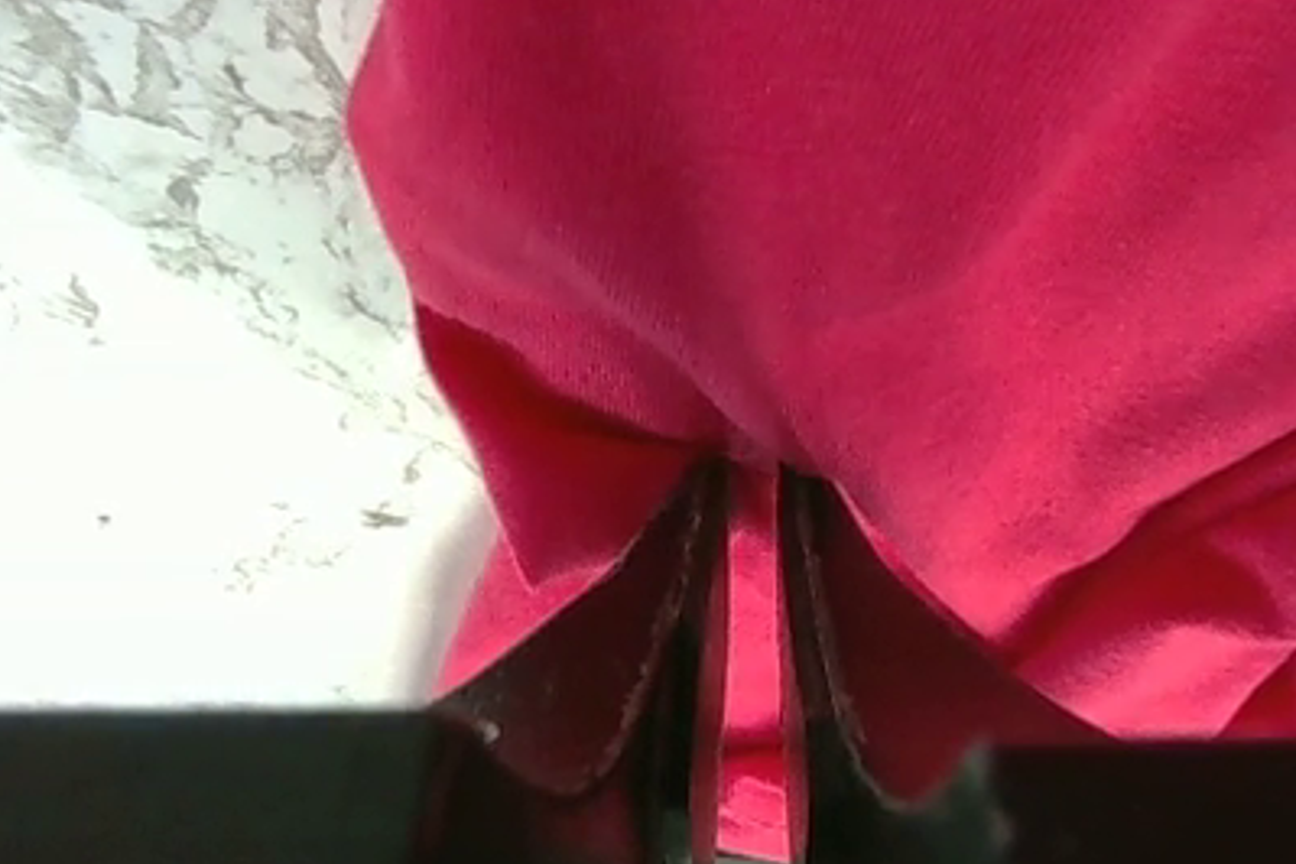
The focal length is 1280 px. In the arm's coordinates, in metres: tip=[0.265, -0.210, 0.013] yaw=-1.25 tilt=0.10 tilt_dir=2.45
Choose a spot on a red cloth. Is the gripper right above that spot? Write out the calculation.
Red cloth: at (1102, 53)
Going straight down, the gripper lands at: (748, 486)
Gap right in the picture ≈ 0.027 m
Gap up in the picture ≈ 0.069 m
Picture right, in the arm's axes = (cos(yaw), sin(yaw)) = (cos(-1.25), sin(-1.25)) = (0.315, -0.949)
Picture up, in the arm's axes = (-sin(yaw), cos(yaw)) = (0.949, 0.315)
Move = gap right × picture right + gap up × picture up = 0.027 × (0.315, -0.949) + 0.069 × (0.949, 0.315) = (0.074, -0.004) m
Goal = tip + move = (0.265, -0.210) + (0.074, -0.004) = (0.339, -0.214) m
Distance to move = √(0.074² + (-0.004)²) = 0.074 m
Lined up (within 0.02 m)? 0.074 ≥ 0.02, so no
